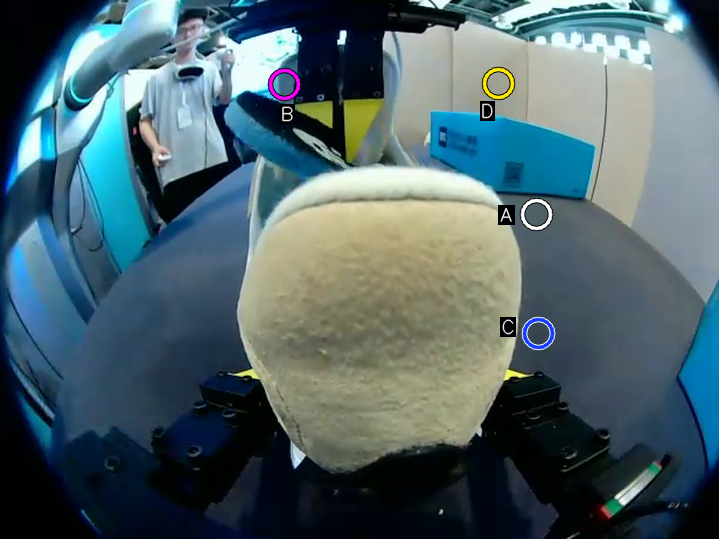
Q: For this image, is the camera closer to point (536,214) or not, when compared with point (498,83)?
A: Yes
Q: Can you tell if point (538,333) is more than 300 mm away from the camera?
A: No
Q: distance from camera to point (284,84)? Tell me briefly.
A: 101 mm, roughly.
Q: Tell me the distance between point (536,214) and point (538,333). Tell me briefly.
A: Best guess: 259 mm.
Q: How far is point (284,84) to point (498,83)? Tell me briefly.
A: I get 2410 mm.
